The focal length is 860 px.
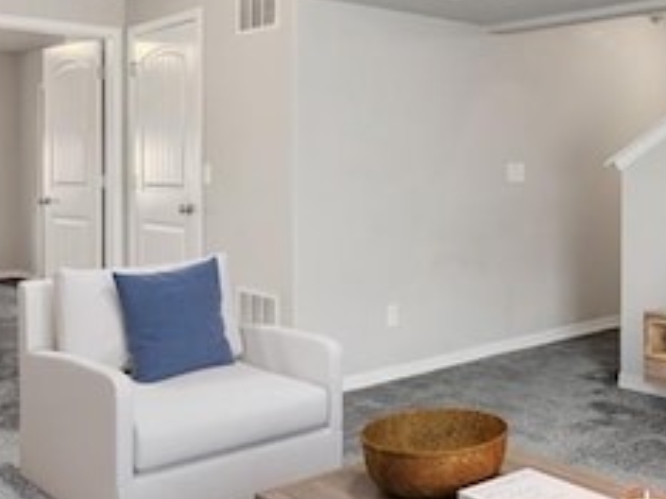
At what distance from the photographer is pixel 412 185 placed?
5005 mm

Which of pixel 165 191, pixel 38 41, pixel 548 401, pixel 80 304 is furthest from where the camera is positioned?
pixel 38 41

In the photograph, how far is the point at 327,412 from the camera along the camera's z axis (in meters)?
3.21

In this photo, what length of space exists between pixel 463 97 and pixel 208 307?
257 centimetres

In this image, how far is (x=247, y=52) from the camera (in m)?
4.75

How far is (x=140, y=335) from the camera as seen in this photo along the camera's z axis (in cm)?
319

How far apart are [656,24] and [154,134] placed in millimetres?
3858

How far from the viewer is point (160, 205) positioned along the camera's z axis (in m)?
5.57

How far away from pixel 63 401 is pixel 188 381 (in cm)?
42

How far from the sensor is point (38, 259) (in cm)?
825

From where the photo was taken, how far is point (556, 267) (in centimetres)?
587

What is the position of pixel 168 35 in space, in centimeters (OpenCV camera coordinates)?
(-102, -136, 544)

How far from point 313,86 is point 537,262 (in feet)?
7.01

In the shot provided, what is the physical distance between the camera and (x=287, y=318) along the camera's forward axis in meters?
4.57

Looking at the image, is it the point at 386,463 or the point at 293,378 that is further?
the point at 293,378

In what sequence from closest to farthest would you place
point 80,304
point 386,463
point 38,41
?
point 386,463, point 80,304, point 38,41

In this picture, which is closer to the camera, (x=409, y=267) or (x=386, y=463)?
(x=386, y=463)

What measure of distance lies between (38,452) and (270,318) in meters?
1.71

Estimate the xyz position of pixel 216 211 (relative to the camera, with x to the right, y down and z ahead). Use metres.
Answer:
(-0.66, -0.23, 5.06)

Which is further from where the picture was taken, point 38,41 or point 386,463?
point 38,41

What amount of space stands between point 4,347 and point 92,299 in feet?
10.0

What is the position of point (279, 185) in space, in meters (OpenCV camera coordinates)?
(-0.27, -0.35, 4.57)

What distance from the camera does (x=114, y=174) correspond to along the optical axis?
19.6 ft
